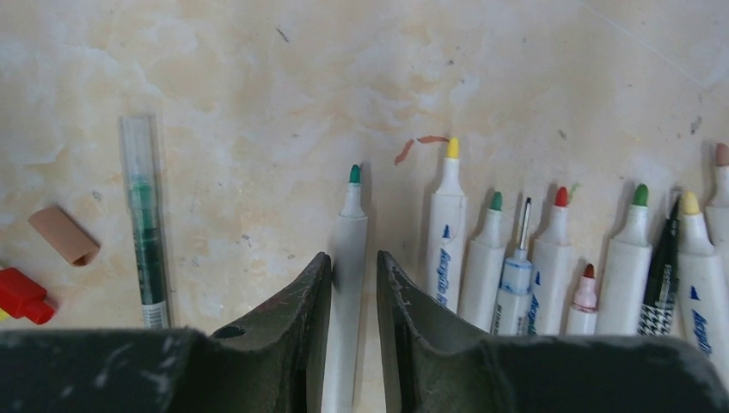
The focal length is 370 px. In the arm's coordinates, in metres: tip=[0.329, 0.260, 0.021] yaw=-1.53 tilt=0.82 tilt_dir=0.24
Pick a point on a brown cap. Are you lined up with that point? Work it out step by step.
Brown cap: at (63, 235)
Where the gripper would land, going straight down: (354, 260)
Error right in the picture ≈ -0.137 m
Error up in the picture ≈ 0.006 m
Picture right, in the arm's axes = (cos(yaw), sin(yaw)) = (cos(-1.53), sin(-1.53)) = (0.041, -0.999)
Picture up, in the arm's axes = (-sin(yaw), cos(yaw)) = (0.999, 0.041)
Move = error right · picture right + error up · picture up = -0.137 · (0.041, -0.999) + 0.006 · (0.999, 0.041) = (0.000, 0.137) m
New position = tip + move = (0.329, 0.260) + (0.000, 0.137) = (0.329, 0.397) m
Distance to move = √(0.000² + 0.137²) = 0.137 m
Lined up (within 0.02 m)? 0.137 ≥ 0.02, so no
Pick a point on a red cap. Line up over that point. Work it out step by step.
Red cap: at (21, 294)
Where the gripper would land, going straight down: (354, 260)
Error right in the picture ≈ -0.163 m
Error up in the picture ≈ -0.024 m
Picture right, in the arm's axes = (cos(yaw), sin(yaw)) = (cos(-1.53), sin(-1.53)) = (0.041, -0.999)
Picture up, in the arm's axes = (-sin(yaw), cos(yaw)) = (0.999, 0.041)
Move = error right · picture right + error up · picture up = -0.163 · (0.041, -0.999) + (-0.024) · (0.999, 0.041) = (-0.031, 0.162) m
New position = tip + move = (0.329, 0.260) + (-0.031, 0.162) = (0.298, 0.422) m
Distance to move = √((-0.031)² + 0.162²) = 0.165 m
Lined up before the move (within 0.02 m)? 0.165 ≥ 0.02, so no
